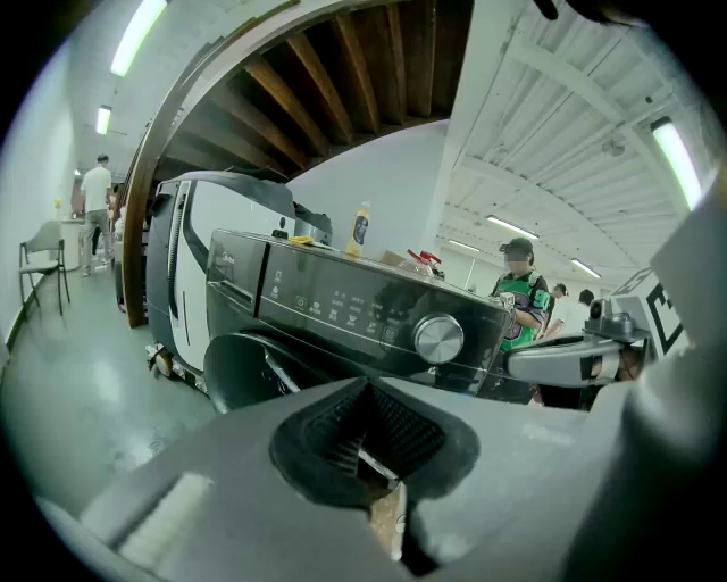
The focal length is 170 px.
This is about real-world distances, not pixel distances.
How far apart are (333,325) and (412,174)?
1713 mm

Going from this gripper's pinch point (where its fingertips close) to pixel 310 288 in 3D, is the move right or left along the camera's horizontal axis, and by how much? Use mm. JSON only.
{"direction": "left", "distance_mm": 85}

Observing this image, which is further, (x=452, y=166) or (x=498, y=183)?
(x=498, y=183)

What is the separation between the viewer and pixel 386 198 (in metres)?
1.49

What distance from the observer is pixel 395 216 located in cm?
152.1

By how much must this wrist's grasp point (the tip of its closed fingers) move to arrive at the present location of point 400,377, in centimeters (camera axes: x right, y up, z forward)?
(4.4, -7.1, 12.0)

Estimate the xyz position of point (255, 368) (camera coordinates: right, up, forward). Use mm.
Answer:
(-171, -120, 228)

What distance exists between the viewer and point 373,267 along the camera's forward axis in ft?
0.72

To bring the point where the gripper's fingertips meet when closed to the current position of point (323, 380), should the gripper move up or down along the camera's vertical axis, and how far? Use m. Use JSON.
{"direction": "down", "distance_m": 0.060}

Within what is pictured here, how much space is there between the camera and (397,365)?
0.748ft

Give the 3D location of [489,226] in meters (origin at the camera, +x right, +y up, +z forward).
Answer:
(3.025, 1.591, 3.487)

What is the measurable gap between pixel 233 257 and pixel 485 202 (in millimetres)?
3975

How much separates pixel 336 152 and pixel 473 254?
14.249 feet

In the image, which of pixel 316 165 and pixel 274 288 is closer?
pixel 274 288

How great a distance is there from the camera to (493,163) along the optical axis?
1.68m

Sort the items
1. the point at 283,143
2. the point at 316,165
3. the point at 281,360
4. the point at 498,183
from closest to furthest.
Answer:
the point at 281,360 < the point at 283,143 < the point at 316,165 < the point at 498,183

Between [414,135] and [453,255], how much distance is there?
12.186 ft

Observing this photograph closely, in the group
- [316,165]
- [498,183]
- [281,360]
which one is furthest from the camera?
[498,183]

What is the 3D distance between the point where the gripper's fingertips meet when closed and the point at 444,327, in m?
0.12

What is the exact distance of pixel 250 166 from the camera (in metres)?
1.18

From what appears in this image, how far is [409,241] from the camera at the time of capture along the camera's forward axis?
1559 millimetres

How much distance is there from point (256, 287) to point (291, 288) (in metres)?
0.07

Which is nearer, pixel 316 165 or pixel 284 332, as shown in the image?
pixel 284 332

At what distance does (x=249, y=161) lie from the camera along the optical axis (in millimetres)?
1102

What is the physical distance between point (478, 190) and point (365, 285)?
3.47 m

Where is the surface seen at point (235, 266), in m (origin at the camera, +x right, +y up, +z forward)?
(-0.239, 0.047, 0.273)

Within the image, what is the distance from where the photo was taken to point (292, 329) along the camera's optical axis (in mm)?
254
